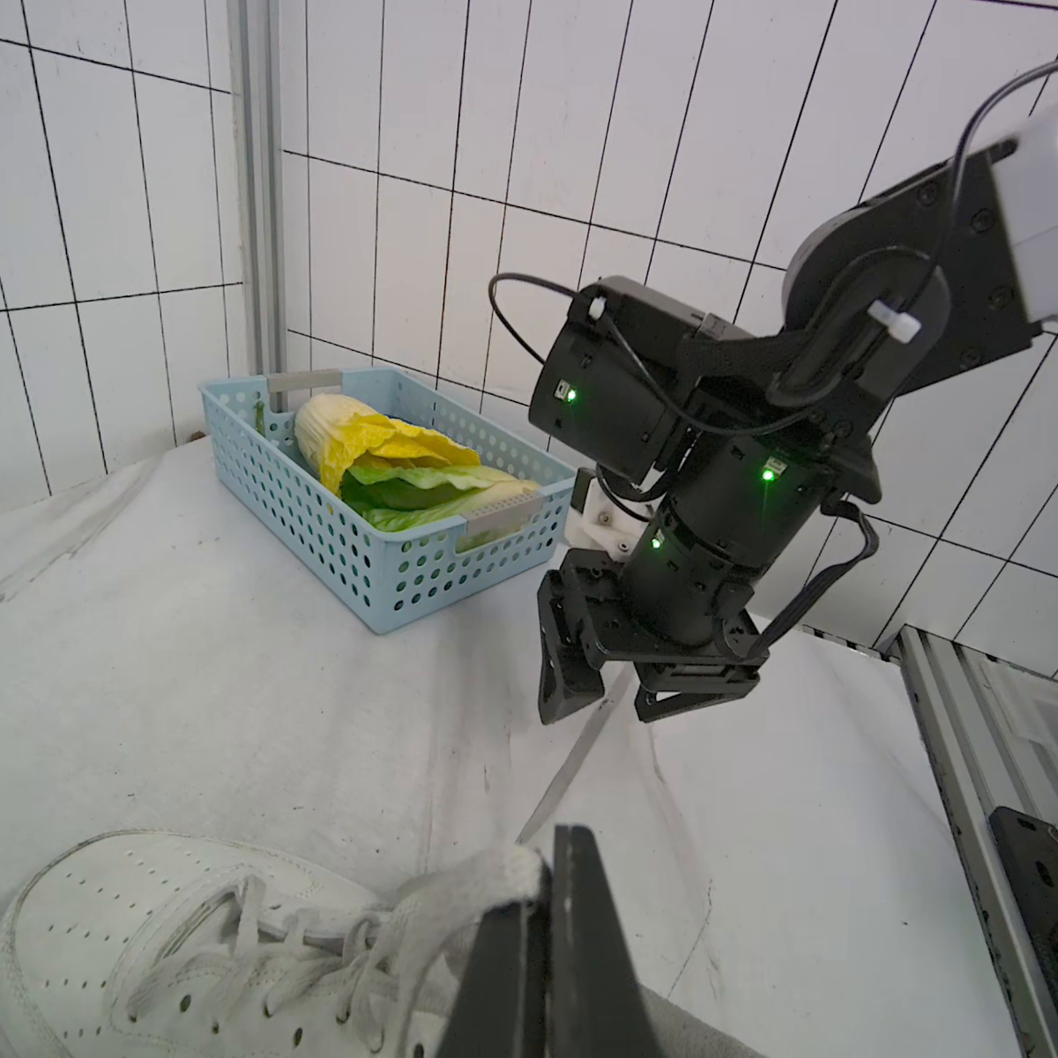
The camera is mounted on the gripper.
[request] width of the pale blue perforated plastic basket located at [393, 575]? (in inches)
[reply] About 11.4 in, judging by the image.
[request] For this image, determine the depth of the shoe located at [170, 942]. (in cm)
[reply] It's 18.7 cm away.
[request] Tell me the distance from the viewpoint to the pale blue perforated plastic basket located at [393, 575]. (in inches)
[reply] That's 15.1 in.
